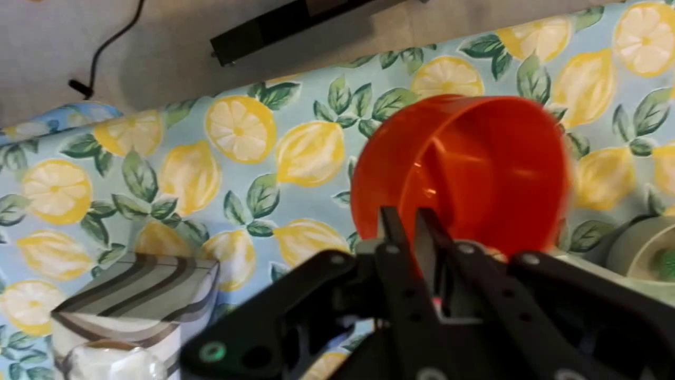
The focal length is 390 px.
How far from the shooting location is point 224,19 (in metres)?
1.064

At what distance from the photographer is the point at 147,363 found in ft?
1.120

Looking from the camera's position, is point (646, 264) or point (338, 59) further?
point (338, 59)

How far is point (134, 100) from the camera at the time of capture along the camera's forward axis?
1102 millimetres

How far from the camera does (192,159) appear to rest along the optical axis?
43.1 cm

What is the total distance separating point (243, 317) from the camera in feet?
0.310

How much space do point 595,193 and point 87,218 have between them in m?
0.586

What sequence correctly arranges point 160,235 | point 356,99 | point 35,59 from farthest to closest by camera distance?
point 35,59 > point 160,235 > point 356,99

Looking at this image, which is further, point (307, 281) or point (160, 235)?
point (160, 235)

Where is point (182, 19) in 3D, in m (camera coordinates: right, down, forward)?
(-0.429, -0.468, 1.058)

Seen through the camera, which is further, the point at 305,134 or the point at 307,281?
the point at 305,134

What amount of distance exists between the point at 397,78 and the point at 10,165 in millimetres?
436

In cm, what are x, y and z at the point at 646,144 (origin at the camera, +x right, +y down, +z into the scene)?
(34.7, -5.2, 43.6)

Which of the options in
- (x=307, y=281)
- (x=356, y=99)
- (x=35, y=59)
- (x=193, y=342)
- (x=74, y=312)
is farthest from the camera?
(x=35, y=59)

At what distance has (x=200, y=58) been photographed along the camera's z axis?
1.083 metres

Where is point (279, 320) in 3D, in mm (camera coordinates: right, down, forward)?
(-14, 31, 94)

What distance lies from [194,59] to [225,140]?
77.8 cm

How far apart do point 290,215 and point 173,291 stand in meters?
0.145

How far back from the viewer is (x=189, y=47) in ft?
3.528

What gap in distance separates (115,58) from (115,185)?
2.698 ft

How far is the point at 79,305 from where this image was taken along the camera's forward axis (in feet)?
1.101

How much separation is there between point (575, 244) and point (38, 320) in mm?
656

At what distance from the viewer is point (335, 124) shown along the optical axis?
16.73 inches
